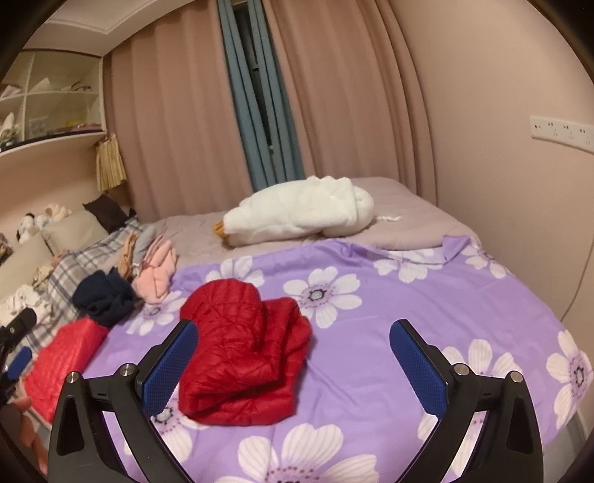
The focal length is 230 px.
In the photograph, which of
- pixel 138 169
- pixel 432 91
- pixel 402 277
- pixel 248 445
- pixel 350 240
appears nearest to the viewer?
pixel 248 445

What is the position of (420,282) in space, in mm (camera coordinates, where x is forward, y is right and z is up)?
(605, 358, -81)

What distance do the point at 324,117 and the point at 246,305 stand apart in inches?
51.73

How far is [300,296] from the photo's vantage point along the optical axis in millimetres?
666

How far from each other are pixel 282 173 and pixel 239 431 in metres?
1.433

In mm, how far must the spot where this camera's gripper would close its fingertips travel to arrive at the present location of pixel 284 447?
337

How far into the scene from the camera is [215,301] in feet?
1.548

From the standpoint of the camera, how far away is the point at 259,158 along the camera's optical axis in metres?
1.413

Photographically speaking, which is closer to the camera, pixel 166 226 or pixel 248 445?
pixel 248 445

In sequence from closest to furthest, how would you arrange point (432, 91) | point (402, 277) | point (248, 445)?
point (248, 445) → point (402, 277) → point (432, 91)

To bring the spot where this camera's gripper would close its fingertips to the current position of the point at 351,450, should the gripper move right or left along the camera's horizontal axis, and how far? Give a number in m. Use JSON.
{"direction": "right", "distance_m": 0.089}

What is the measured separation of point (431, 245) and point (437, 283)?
7.10 inches

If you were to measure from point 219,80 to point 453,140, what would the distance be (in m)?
1.530

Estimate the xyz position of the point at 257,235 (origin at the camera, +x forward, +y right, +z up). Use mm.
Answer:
(848, -150, 73)

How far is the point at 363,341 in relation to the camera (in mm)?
493

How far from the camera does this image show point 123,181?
1283 millimetres

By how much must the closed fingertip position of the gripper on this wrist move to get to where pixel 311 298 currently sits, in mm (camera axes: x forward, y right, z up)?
(521, 38, -87)

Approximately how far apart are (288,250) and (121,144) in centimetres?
165.9

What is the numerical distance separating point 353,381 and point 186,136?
66.17 inches

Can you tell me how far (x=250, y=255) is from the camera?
33.02 inches

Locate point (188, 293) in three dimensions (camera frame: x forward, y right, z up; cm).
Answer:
(79.7, -41.5, -14.6)

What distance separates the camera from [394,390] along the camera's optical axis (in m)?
0.368

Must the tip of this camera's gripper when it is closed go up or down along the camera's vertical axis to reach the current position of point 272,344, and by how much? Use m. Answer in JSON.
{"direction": "down", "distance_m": 0.134}

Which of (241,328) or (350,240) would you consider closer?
(241,328)

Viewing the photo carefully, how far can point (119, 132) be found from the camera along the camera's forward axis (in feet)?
3.942

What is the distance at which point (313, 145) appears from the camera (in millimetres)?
1381

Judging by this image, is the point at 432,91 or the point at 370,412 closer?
the point at 370,412
